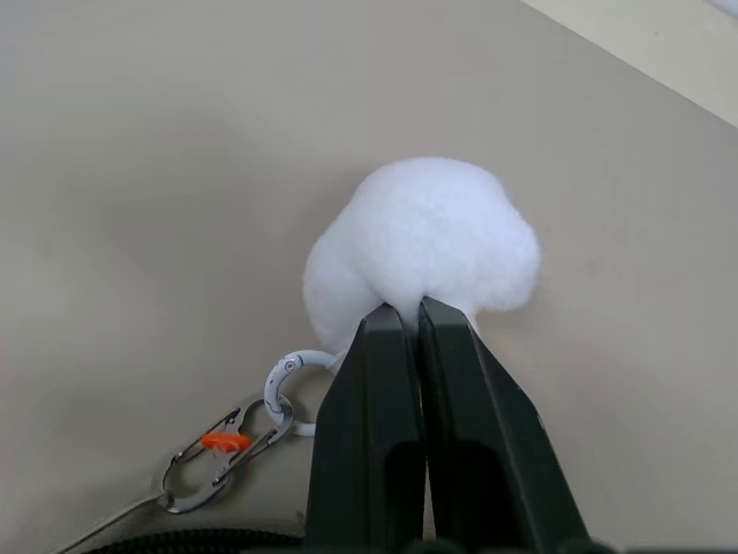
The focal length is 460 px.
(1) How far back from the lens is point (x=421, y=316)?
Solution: I'd say 3.2 in.
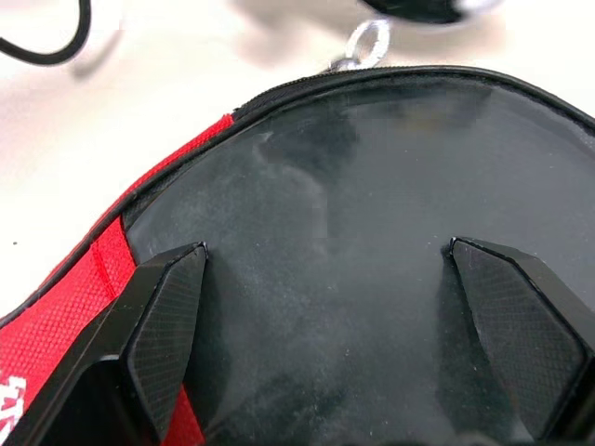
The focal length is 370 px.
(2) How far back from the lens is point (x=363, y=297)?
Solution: I'd say 3.9 in.
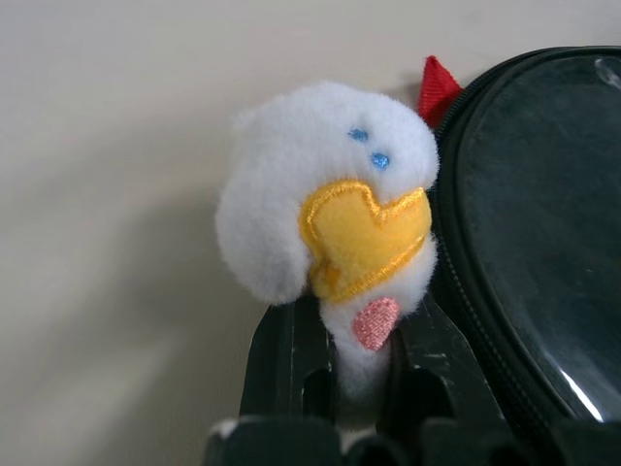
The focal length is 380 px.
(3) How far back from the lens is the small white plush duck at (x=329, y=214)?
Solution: I'd say 2.5 in.
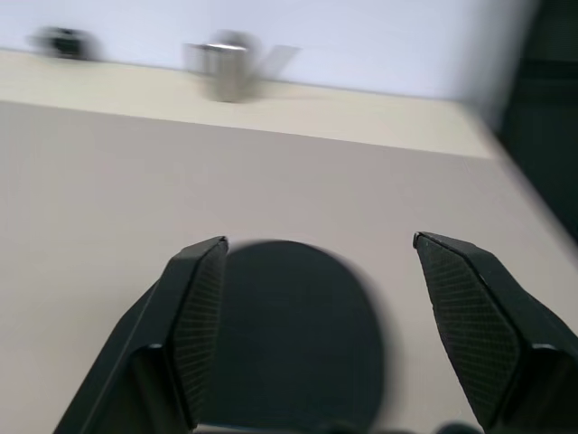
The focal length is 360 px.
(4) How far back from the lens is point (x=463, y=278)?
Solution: I'd say 3.1 in.
